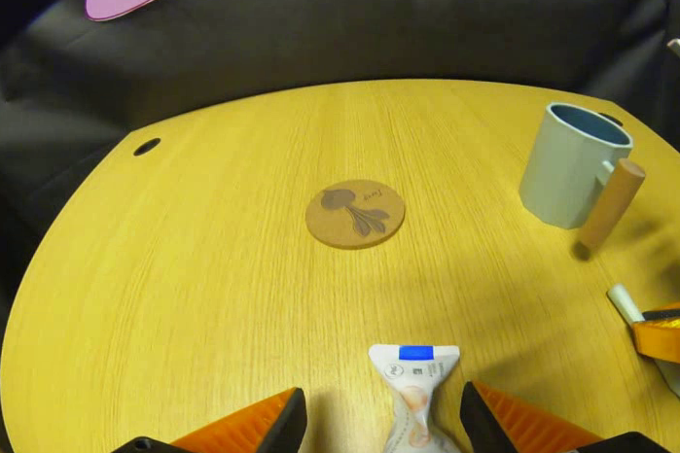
How about the coaster, does it exceed 0.2 m across? Answer: nope
How far would I have to move to get from the cup near [581, 144] to the coaster near [356, 212] in a straight line, in meters? Roughly is fine. Digits only. Answer: 0.19
Give me the depth of the coaster. Report lengths in meters. Roughly is fine. Digits only. Answer: 0.26
Looking at this photo, what's the depth of the toothbrush, in meters? Roughly is fine. Digits only. Answer: 0.18
